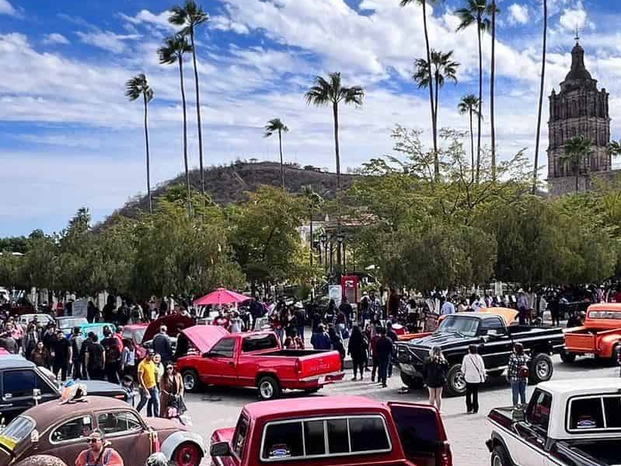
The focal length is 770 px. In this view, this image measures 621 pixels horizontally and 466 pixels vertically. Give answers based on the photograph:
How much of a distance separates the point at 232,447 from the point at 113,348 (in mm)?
12049

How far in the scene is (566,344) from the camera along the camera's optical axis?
20463 mm

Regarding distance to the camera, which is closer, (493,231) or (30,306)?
(493,231)

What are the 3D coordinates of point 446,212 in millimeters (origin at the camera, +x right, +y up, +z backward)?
(6585, 955, -37103)

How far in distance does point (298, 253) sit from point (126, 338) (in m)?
20.5

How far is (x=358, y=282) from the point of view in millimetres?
37647

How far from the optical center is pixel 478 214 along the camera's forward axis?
119ft

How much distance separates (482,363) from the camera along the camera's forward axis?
15385 mm

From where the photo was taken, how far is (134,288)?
103 ft

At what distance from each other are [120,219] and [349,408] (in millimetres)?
37719

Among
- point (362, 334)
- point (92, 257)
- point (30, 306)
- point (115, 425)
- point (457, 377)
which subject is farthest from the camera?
point (30, 306)

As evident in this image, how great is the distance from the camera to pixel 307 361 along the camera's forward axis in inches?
675

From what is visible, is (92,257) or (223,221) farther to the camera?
(223,221)

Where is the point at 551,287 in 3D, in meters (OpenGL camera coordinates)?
(11.75, -2.67, -37.27)

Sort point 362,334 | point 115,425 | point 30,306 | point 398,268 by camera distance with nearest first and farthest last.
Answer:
1. point 115,425
2. point 362,334
3. point 398,268
4. point 30,306

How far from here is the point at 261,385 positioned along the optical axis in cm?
1714

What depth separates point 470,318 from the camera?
61.1 feet

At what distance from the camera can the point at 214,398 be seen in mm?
18179

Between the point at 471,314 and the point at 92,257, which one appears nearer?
the point at 471,314

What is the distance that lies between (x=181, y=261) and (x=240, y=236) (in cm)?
901

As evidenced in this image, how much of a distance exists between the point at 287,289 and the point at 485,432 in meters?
29.5

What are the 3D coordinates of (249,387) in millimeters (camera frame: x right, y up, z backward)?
(-1402, -3601, -17826)

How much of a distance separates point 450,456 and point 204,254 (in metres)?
22.9
